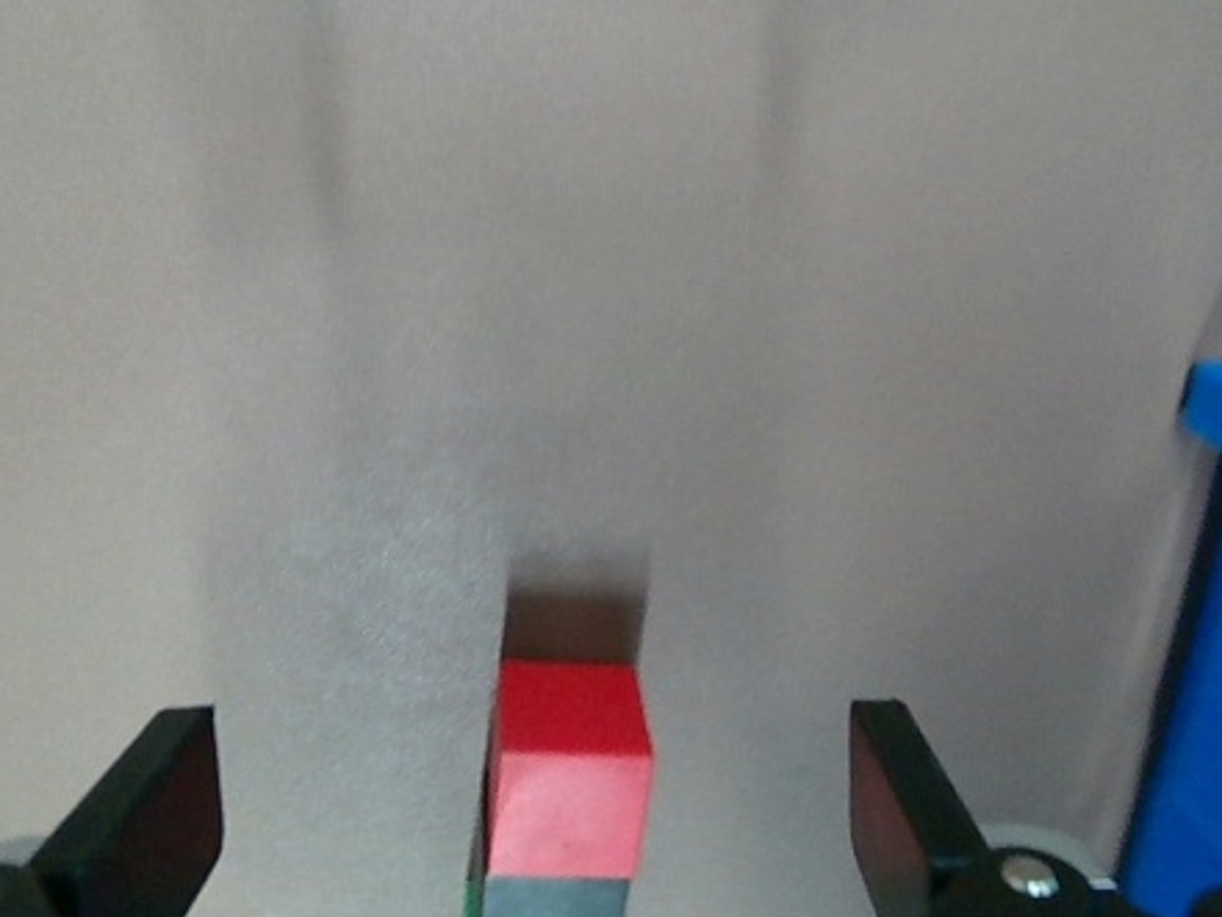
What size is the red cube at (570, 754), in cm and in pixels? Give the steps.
Physical size ~ 4.8 cm
Endpoints: (566, 876), (574, 662)
Apparent size = sqrt((574 - 566)**2 + (876 - 662)**2) = 214 px
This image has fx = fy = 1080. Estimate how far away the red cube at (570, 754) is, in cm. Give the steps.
Depth = focal length * physical size / apparent size = 1080 * 4.8 / 214 = 24.2 cm
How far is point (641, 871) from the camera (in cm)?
29.6
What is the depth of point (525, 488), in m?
0.258
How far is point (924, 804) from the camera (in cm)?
11.9
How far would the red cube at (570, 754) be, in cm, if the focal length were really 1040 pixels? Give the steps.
Depth = focal length * physical size / apparent size = 1040 * 4.8 / 214 = 23.3 cm
